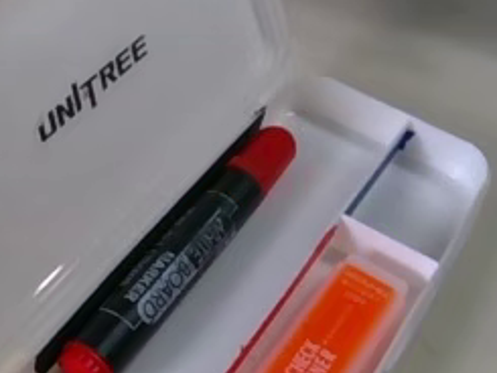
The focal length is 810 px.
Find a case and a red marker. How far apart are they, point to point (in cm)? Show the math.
Case: at (19, 132), depth ~ 21.9 cm
Red marker: at (122, 325), depth ~ 23.2 cm
Offset across the image ~ 6.0 cm
Depth offset = 23.2 - 21.9 = 1.3 cm
Straight-line distance = sqrt(offset across the image**2 + depth offset**2) = sqrt(6.0**2 + 1.3**2) = 6.1 cm
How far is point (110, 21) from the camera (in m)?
0.242
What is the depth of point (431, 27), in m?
0.363
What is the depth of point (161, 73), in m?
0.264
